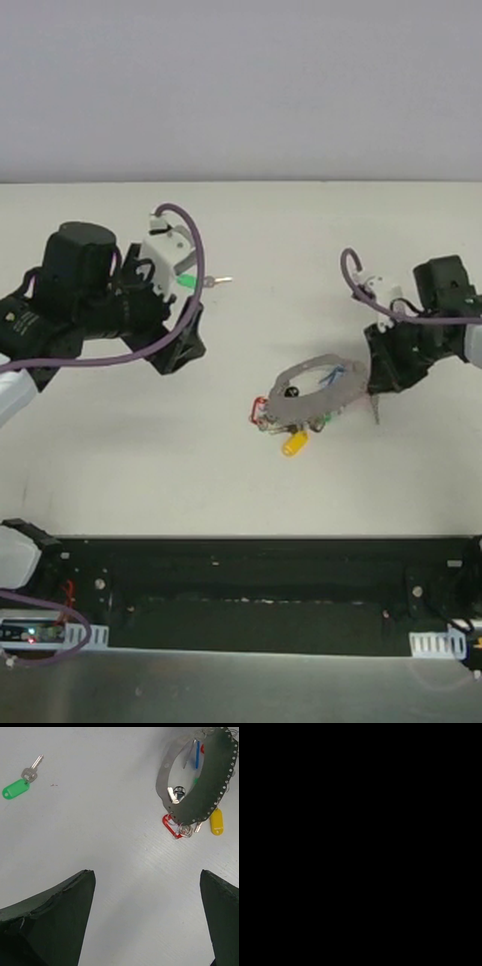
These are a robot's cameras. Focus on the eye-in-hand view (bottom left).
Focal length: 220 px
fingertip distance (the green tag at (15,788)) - 34.0 centimetres
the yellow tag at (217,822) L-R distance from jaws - 12.1 centimetres to the right
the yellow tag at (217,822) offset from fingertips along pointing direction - 19.9 centimetres
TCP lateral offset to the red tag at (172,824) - 4.2 centimetres to the right
